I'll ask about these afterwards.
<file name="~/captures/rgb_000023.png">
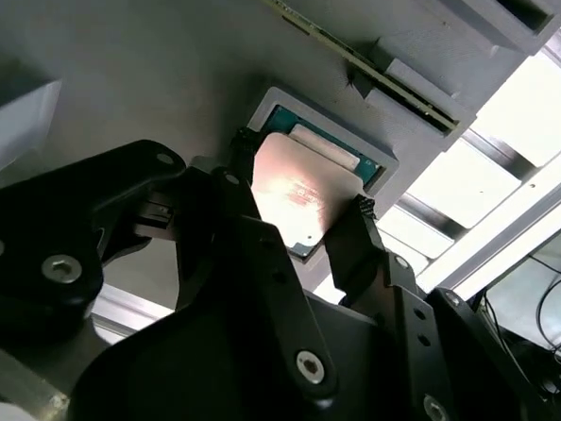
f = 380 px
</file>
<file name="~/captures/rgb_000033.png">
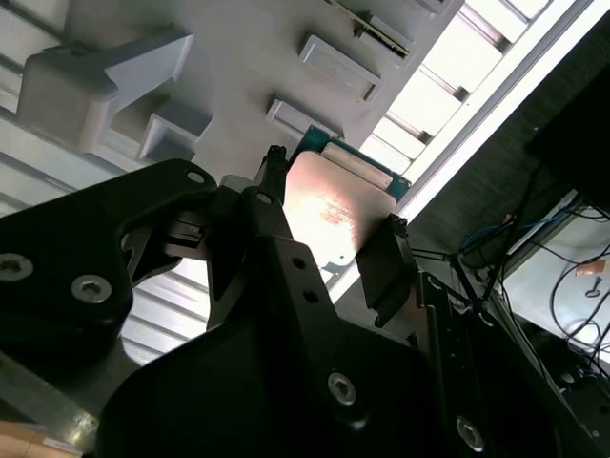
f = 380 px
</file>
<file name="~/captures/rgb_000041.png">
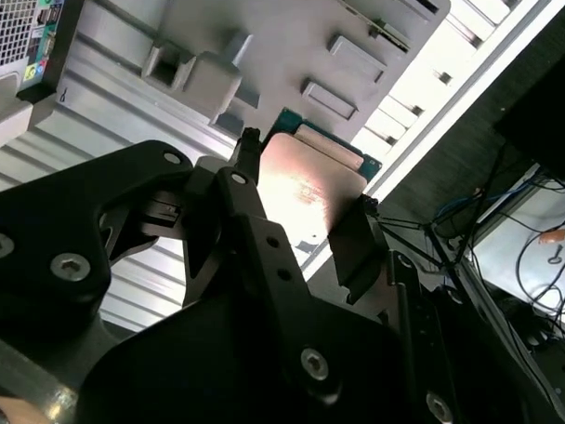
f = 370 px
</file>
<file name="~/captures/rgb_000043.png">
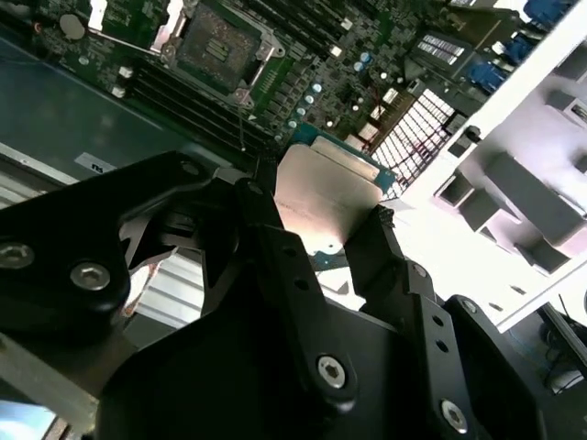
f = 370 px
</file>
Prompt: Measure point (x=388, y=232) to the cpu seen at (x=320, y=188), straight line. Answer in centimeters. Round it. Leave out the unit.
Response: 3

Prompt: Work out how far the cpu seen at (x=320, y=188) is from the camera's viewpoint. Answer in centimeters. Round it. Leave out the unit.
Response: 15

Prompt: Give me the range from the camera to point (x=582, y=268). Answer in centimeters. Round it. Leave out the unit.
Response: 48

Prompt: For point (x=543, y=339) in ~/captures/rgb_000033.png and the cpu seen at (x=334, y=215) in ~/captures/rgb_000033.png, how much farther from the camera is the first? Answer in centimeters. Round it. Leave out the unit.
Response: 141

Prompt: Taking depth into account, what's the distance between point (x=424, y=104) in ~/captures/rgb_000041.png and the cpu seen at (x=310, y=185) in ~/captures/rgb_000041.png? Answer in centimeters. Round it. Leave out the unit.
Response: 29

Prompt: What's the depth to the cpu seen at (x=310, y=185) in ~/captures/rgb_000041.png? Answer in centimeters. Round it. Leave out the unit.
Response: 14

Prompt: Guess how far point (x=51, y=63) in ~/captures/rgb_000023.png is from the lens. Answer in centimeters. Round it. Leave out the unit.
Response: 13

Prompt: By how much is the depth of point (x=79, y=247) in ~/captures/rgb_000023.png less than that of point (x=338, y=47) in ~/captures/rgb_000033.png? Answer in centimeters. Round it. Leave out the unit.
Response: 19

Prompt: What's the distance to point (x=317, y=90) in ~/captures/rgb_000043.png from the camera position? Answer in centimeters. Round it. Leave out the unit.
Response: 33

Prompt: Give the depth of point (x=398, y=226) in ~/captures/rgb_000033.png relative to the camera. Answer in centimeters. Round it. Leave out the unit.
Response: 14

